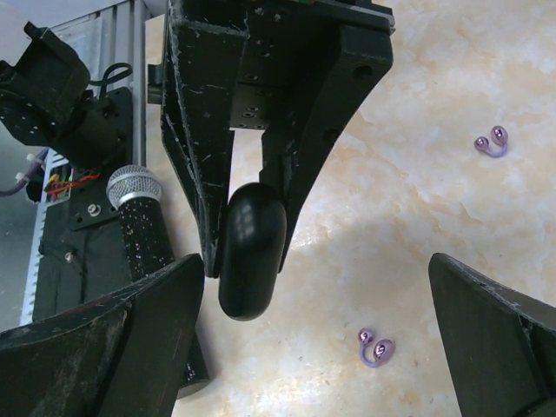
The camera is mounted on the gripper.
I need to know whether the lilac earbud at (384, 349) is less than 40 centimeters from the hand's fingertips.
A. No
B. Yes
B
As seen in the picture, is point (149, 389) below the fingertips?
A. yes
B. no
A
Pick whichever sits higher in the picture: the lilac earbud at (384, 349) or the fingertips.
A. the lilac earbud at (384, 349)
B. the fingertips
B
